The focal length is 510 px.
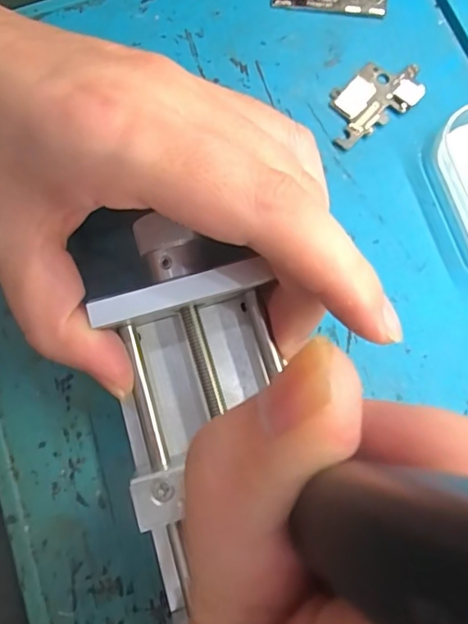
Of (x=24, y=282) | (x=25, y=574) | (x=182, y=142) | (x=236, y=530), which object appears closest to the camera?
(x=236, y=530)

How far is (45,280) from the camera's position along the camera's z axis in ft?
0.45

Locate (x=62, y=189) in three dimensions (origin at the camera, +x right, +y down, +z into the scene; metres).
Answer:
(-0.042, -0.030, 0.116)

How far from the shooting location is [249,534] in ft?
0.28

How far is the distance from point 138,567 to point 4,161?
4.95 inches

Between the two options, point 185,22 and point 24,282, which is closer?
point 24,282

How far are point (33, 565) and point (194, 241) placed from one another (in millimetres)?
110

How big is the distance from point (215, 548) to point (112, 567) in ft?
0.30

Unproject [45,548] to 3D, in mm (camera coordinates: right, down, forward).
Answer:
(-59, 71, 161)

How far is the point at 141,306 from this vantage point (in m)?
0.14

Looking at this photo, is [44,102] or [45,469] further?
[45,469]

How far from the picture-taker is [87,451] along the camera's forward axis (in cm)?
16.6

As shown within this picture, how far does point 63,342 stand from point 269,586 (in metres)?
0.08

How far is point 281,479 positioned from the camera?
3.06 inches

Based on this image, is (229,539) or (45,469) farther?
(45,469)

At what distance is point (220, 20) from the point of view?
0.18 m

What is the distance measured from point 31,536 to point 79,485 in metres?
0.02

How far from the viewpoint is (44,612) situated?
159 mm

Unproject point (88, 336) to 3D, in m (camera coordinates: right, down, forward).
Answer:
(-0.041, 0.006, 0.139)

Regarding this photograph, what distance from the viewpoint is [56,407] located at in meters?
0.17

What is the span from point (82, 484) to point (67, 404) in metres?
0.03

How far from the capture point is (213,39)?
184mm

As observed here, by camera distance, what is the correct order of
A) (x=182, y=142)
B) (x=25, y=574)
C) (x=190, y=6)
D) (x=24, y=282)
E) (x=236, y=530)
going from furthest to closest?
(x=190, y=6)
(x=25, y=574)
(x=24, y=282)
(x=182, y=142)
(x=236, y=530)
